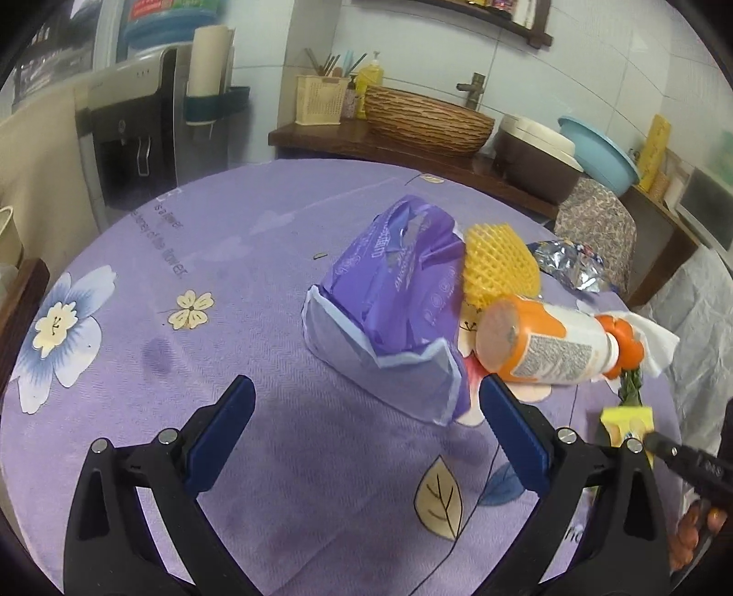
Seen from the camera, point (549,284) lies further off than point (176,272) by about 0.098 m.
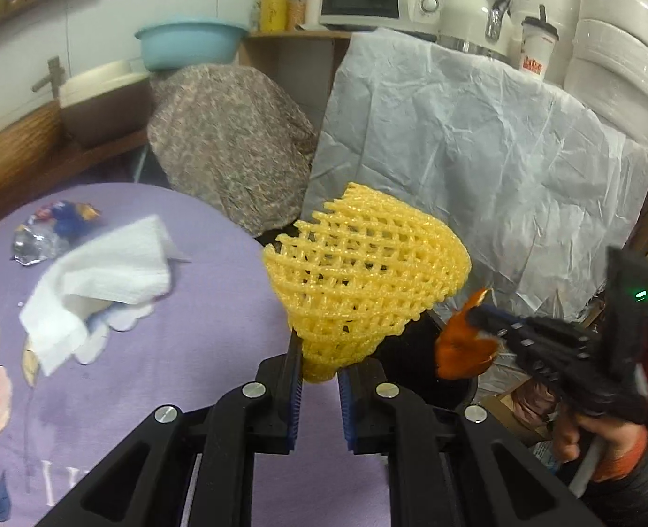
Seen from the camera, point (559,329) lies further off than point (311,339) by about 0.077 m.
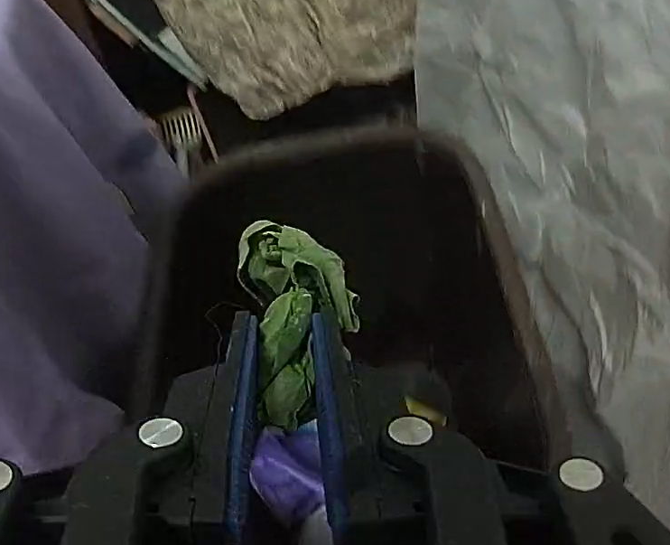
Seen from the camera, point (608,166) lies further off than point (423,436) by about 0.420 m.
